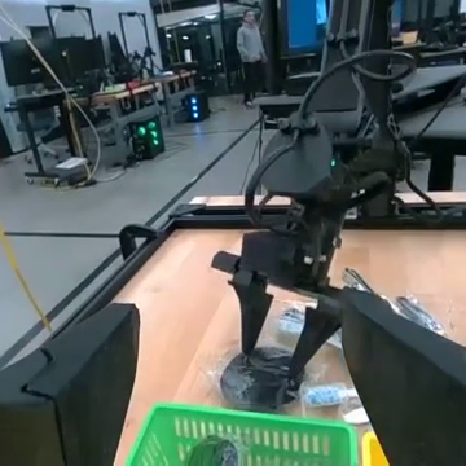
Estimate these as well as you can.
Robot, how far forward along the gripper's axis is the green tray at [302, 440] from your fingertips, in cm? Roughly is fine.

approx. 14 cm

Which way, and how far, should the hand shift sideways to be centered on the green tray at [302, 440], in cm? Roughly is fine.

right: 6 cm

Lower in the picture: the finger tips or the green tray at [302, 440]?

the green tray at [302, 440]

